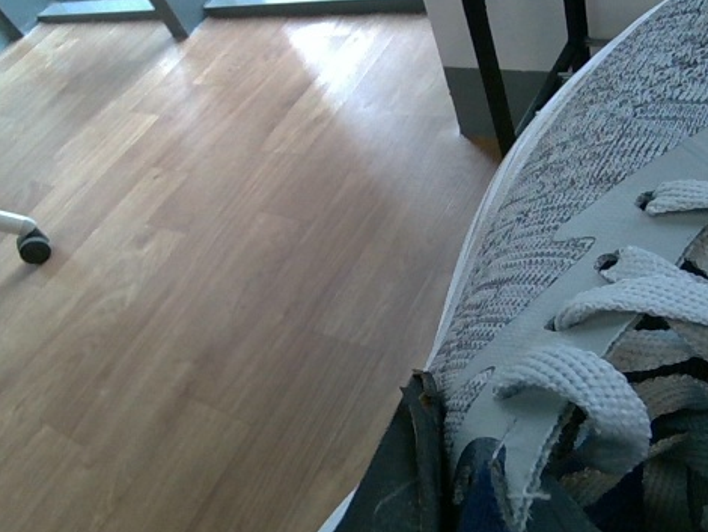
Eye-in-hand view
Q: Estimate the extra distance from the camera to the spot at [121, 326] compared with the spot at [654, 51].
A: Around 82.4 cm deeper.
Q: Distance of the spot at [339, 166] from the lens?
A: That's 99.7 cm.
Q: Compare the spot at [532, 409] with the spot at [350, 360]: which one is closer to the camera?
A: the spot at [532, 409]
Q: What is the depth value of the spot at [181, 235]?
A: The spot at [181, 235] sits about 103.6 cm away.
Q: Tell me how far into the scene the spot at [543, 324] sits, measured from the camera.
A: Estimated at 8.8 cm.
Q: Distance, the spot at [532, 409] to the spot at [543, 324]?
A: About 1.5 cm.
